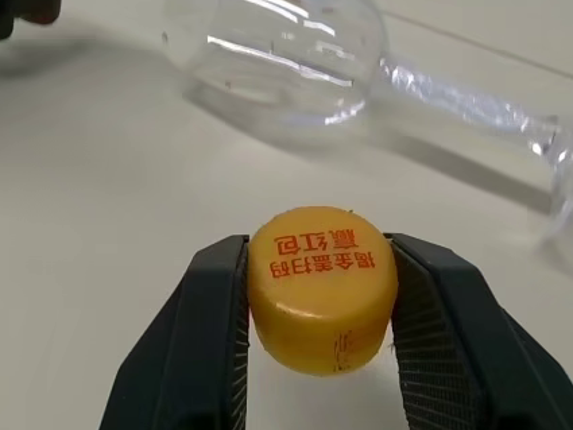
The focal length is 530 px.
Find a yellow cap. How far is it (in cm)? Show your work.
Pixel: (320, 264)
Endpoints: (322, 206), (322, 374)
Apparent span = 374 - 206 = 168 px
Physical span: about 2.9 cm
Distance from the camera = focal length * physical span / apparent span = 530 * 2.9 / 168 = 9.1 cm
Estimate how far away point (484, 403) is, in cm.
6.0
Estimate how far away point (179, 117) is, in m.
0.258
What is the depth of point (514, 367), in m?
0.063
